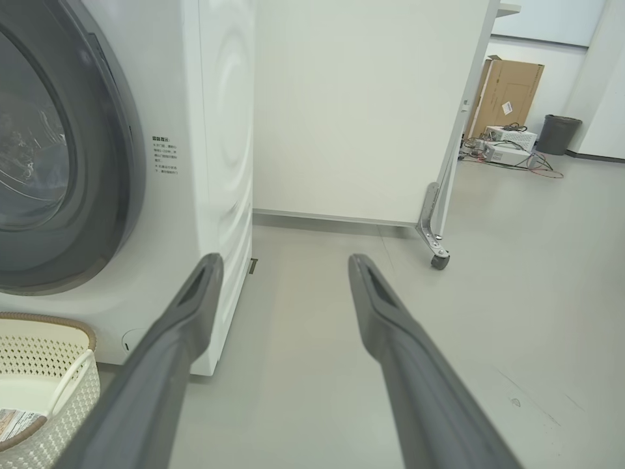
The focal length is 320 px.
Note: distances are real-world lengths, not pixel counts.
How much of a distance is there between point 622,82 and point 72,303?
12.818 ft

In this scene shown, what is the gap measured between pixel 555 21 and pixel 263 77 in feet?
10.983

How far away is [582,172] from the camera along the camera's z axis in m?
2.619

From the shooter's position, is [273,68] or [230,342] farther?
[273,68]

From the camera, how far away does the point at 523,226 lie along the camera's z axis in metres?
1.521

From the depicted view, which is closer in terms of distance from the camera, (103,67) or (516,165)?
(103,67)

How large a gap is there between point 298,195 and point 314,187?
0.063m

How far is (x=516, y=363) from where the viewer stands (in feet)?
2.537

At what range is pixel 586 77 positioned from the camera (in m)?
3.047

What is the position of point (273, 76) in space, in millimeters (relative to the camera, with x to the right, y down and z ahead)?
(-115, -466, 960)

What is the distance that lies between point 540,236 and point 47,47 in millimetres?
1703

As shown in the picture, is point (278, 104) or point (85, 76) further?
point (278, 104)

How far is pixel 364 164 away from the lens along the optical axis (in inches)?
43.09

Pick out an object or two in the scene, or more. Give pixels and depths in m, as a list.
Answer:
- dark bin (560, 133): 3.032 m
- cardboard box (508, 92): 3.058 m

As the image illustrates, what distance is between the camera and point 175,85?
364mm

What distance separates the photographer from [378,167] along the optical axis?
1.101m

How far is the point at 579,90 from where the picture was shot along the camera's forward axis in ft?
10.237

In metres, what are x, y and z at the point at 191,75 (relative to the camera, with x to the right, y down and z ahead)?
(-0.143, -0.190, 0.374)
